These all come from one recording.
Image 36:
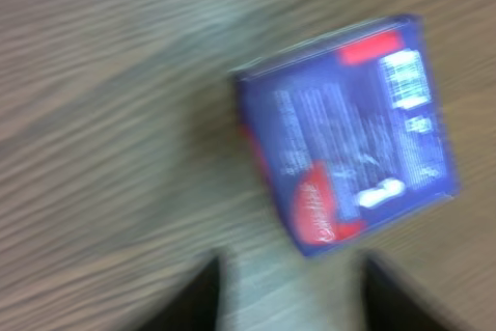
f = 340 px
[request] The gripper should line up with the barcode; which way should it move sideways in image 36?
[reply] right
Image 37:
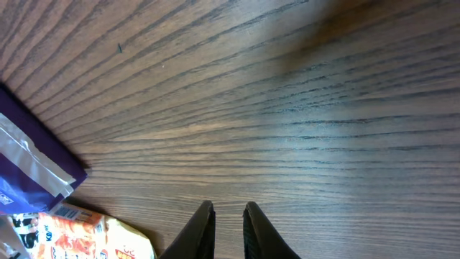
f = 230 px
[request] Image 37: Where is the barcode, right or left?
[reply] left
